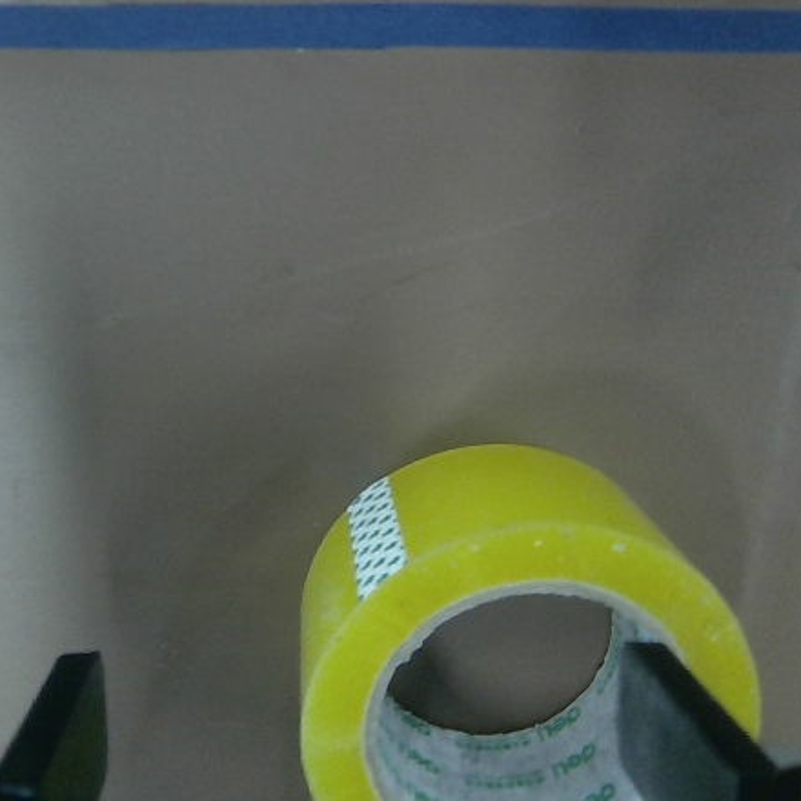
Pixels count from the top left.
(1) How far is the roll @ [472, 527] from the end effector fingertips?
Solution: 4.8 cm
